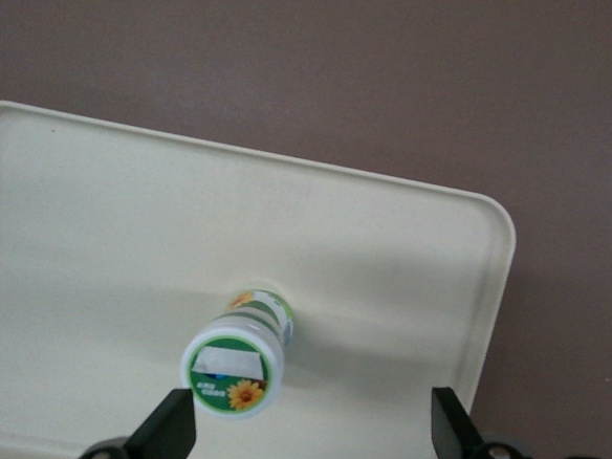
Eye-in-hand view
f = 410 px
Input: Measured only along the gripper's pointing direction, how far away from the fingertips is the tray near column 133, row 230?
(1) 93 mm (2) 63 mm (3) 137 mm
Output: 3
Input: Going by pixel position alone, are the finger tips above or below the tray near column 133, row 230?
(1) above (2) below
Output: 2
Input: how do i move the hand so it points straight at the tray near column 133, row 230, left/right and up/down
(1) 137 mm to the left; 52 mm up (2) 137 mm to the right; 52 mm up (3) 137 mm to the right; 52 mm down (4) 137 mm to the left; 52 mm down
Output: 1
